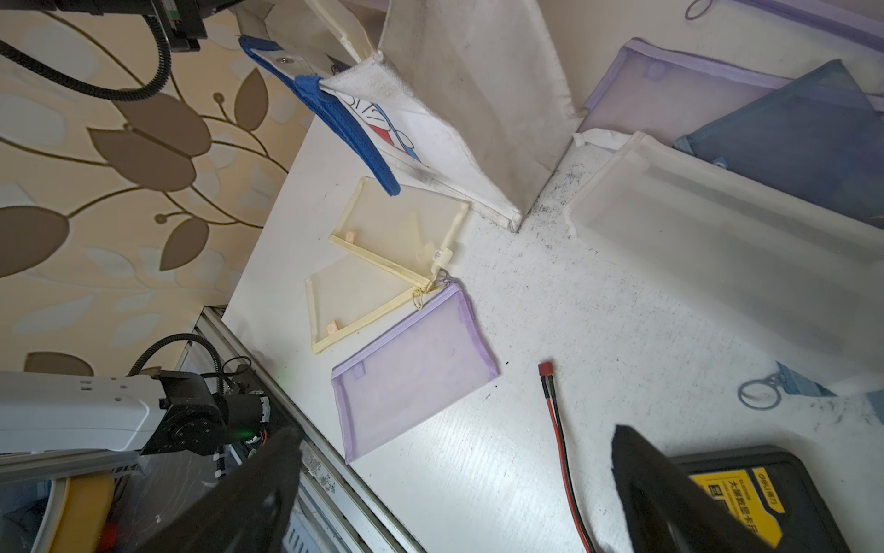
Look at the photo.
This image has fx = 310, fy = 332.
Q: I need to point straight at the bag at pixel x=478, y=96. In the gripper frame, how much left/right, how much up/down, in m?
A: 0.02 metres to the right; 0.09 metres up.
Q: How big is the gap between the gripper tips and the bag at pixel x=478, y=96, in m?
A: 0.25 metres.
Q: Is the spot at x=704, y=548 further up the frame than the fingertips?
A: No.
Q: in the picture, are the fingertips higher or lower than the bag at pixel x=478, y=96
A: Lower.
